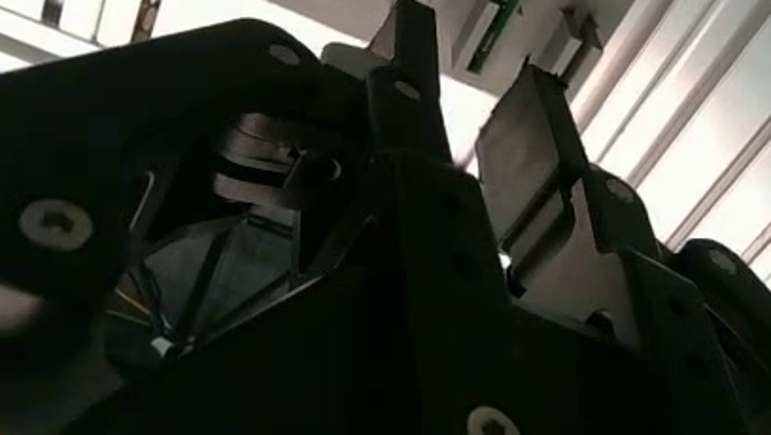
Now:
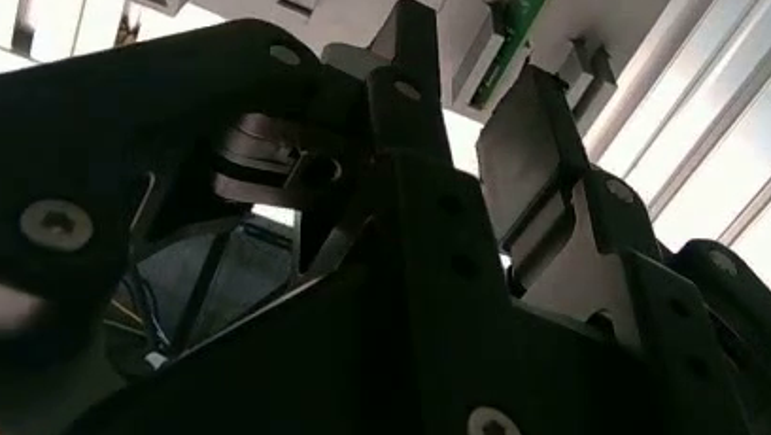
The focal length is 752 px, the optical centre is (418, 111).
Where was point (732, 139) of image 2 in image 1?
[711, 105]
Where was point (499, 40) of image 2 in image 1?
[495, 8]
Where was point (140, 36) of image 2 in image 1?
[159, 13]
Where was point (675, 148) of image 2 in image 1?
[659, 114]
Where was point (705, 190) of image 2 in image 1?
[688, 154]
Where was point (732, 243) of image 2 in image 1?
[713, 205]
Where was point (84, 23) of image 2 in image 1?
out of view
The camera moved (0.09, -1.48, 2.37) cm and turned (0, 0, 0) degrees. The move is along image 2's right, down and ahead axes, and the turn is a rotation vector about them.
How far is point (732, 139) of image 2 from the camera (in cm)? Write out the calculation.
Match in image 1: (711, 105)
Lens distortion: small
Corrected for the turn = (711, 105) rotated by (0, 0, 0) degrees = (711, 105)
Parallax in y = 105 − 139 = -34 px
Pixels from centre = 105 − 111 = -6 px
Depth = (focal length × move down − pixels from centre × move ahead) / parallax = (752 × (-1.48) − (-6) × 2.37) / (-34) = (-1112.96 − (-14.22)) / (-34) = -1098.74 / (-34) = 32.3 cm
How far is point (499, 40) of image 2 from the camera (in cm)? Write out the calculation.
Match in image 1: (495, 8)
Lens distortion: small
Corrected for the turn = (495, 8) rotated by (0, 0, 0) degrees = (495, 8)
Parallax in y = 8 − 40 = -32 px
Pixels from centre = 8 − 111 = -103 px
Depth = (focal length × move down − pixels from centre × move ahead) / parallax = (752 × (-1.48) − (-103) × 2.37) / (-32) = (-1112.96 − (-244.11)) / (-32) = -868.85 / (-32) = 27.2 cm
